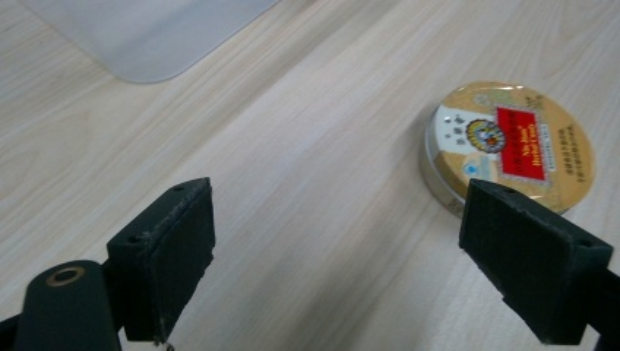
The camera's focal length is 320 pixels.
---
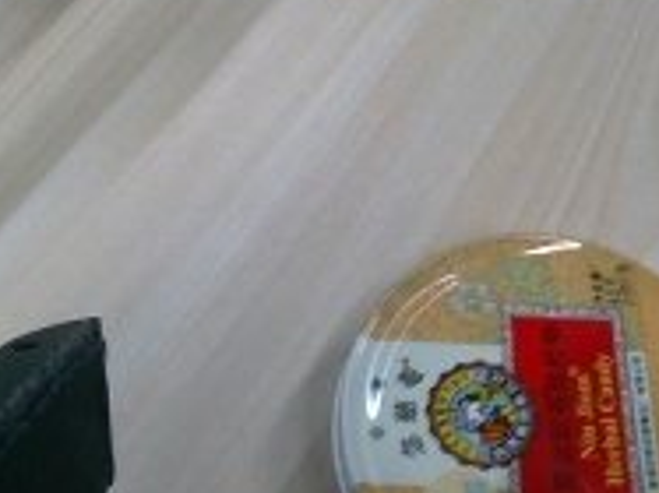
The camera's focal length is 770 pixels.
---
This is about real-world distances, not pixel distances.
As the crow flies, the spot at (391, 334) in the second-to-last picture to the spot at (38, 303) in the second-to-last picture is 11.5 cm.
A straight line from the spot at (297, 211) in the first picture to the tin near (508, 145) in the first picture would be 9.8 cm long.
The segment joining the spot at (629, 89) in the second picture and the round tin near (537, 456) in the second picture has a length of 10.7 cm.
